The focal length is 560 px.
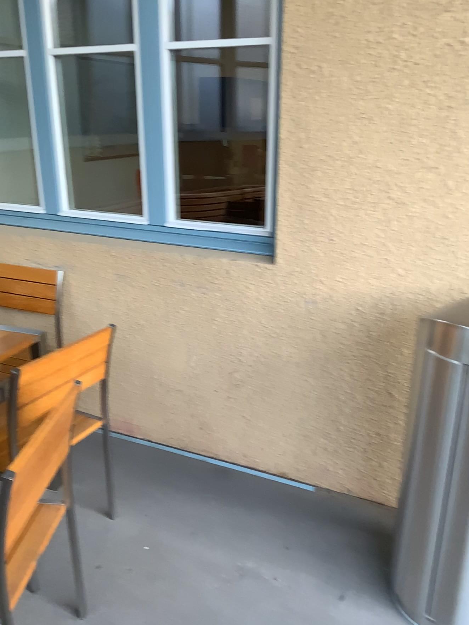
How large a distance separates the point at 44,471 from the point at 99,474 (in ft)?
4.44

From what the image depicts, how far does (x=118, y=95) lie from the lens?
4.31m

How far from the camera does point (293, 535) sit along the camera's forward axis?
221 centimetres

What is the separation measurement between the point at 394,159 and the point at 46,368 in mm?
1369

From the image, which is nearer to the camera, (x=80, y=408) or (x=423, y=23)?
(x=423, y=23)

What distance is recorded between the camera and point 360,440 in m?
2.35

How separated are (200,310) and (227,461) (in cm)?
75

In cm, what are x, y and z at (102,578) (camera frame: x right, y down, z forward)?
(-47, 95, 201)

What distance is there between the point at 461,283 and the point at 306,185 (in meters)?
0.66

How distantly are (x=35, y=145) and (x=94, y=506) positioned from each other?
2220 millimetres

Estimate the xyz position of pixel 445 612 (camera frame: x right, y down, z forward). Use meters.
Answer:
(0.65, 0.92, 1.74)

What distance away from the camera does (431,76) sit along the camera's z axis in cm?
182

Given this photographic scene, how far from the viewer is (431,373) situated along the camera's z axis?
5.13 ft

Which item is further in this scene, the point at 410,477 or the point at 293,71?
the point at 293,71

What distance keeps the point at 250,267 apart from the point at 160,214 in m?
0.55

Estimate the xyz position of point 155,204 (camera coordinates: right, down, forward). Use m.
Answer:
(-0.36, -0.50, 2.57)

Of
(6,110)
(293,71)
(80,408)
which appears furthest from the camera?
(6,110)

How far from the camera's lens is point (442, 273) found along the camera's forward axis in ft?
6.55

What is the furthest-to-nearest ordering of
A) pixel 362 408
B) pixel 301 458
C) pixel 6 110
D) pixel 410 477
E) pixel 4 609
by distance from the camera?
pixel 6 110 > pixel 301 458 > pixel 362 408 > pixel 410 477 > pixel 4 609

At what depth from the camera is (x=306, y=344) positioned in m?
2.32

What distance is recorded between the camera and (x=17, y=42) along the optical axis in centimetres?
340

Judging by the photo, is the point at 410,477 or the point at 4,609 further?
the point at 410,477

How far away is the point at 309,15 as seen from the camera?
6.37 ft
